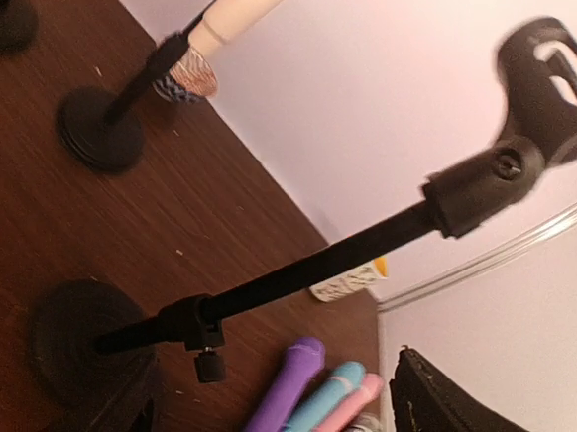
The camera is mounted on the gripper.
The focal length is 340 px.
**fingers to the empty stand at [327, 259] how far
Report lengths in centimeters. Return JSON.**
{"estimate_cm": 4.7}

